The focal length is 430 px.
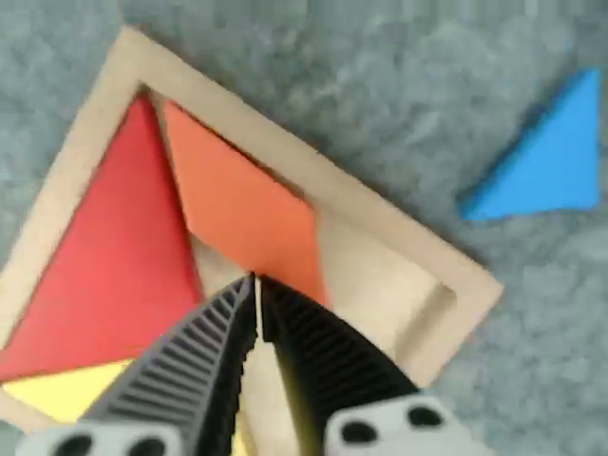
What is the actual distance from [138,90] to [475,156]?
91mm

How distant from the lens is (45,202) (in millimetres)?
115

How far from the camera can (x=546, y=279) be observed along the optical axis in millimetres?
127

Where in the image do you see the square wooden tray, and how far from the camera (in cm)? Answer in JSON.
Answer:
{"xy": [380, 214], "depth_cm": 11.5}

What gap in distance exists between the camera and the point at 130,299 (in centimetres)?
12.3

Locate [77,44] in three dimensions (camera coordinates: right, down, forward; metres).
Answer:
(-0.060, -0.049, 0.114)

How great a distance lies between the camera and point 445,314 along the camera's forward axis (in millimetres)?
122

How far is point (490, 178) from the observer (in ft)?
0.382

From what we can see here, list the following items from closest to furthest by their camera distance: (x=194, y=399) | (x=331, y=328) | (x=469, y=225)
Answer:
1. (x=194, y=399)
2. (x=331, y=328)
3. (x=469, y=225)

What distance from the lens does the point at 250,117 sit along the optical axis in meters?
0.110

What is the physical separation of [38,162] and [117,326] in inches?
2.02

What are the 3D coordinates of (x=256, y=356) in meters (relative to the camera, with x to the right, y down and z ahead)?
(-0.015, 0.040, 0.134)

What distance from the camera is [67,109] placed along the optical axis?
0.387 feet

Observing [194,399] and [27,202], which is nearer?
[194,399]

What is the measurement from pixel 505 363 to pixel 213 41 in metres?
0.128

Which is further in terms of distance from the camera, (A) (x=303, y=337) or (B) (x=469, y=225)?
(B) (x=469, y=225)

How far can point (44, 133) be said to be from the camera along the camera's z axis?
120 millimetres

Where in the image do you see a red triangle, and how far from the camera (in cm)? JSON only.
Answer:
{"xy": [104, 256], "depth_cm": 11.9}

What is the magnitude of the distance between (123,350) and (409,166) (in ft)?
0.322
